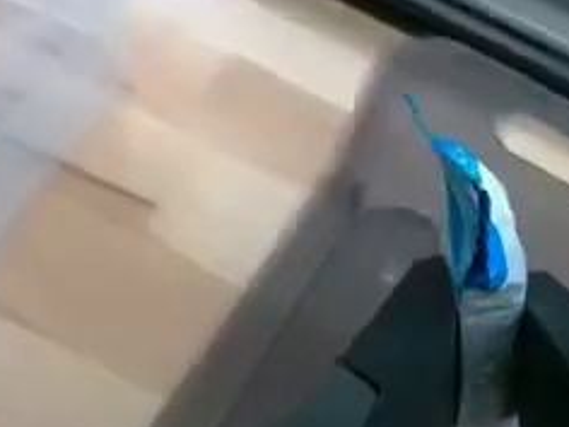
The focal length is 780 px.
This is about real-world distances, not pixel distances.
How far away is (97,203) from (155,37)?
0.254ft

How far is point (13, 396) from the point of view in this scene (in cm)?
25.1

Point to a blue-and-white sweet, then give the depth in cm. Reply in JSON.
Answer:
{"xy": [476, 240], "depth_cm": 9.7}

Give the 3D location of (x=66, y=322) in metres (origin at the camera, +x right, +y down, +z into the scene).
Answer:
(-0.066, 0.033, 0.263)

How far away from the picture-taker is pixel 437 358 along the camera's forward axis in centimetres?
7.6

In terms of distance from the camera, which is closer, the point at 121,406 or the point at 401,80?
the point at 121,406

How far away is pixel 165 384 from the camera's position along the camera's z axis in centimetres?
25.6

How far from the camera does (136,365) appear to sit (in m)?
0.258

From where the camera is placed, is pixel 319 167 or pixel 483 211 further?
pixel 319 167

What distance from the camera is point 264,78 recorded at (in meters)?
0.318

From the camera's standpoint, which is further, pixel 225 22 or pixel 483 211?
pixel 225 22

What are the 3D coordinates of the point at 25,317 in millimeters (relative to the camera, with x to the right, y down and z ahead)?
(-78, 32, 263)

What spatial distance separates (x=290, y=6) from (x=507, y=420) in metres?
0.267

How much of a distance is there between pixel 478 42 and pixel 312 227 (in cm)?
11.2

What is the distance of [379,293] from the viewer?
0.276 meters

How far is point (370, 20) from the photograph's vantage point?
13.38 inches

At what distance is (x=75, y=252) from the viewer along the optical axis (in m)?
0.275

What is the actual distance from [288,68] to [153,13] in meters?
0.059
